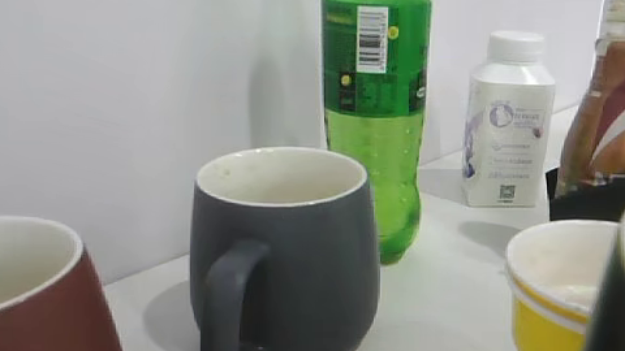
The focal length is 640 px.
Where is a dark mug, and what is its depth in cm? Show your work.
Position in the image: (283, 251)
Edge pixels: (190, 276), (378, 257)
Apparent size = sqrt((378 - 190)^2 + (276 - 257)^2) = 189 px
Actual size ≈ 8.5 cm
Distance from the camera = focal length * actual size / apparent size = 640 * 8.5 / 189 = 28.8 cm
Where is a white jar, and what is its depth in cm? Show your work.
Position in the image: (512, 86)
Edge pixels: (499, 206), (518, 31)
Apparent size = sqrt((518 - 499)^2 + (206 - 31)^2) = 176 px
Actual size ≈ 12.4 cm
Distance from the camera = focal length * actual size / apparent size = 640 * 12.4 / 176 = 45.1 cm
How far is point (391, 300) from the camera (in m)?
0.355
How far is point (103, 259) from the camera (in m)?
0.363
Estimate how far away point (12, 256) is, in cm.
23.9
